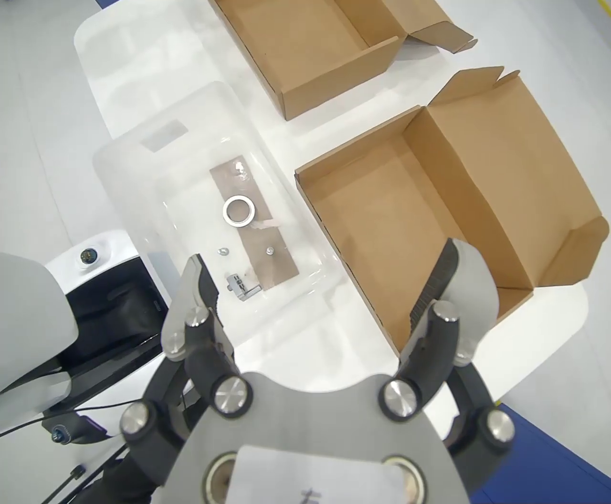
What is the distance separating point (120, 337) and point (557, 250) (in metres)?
1.074

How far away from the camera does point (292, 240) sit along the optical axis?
36.8cm

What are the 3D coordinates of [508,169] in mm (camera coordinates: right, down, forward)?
(308, -114, 358)

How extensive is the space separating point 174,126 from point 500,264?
51.4 cm

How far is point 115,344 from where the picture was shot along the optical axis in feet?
2.100

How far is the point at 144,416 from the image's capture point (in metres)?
0.063

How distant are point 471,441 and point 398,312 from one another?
320 mm

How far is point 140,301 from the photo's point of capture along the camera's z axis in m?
0.735

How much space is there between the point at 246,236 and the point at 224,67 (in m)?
0.299

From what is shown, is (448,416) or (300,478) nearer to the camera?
(300,478)

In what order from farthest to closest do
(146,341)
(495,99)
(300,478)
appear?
1. (146,341)
2. (495,99)
3. (300,478)

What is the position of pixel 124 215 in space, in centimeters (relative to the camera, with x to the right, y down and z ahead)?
(-22.8, -2.9, 26.0)

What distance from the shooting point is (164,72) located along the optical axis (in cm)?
37.2

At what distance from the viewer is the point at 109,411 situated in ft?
2.026

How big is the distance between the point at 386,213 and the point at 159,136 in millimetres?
354

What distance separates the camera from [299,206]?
37.2 cm

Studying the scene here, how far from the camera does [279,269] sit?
0.362m

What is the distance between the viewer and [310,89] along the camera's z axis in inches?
13.34

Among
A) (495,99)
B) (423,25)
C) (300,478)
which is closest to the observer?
(300,478)

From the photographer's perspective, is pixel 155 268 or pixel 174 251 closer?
pixel 155 268

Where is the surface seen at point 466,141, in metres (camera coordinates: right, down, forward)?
(0.227, -0.149, 0.340)

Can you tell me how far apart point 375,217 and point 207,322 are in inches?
12.96

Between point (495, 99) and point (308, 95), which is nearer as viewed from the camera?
point (308, 95)
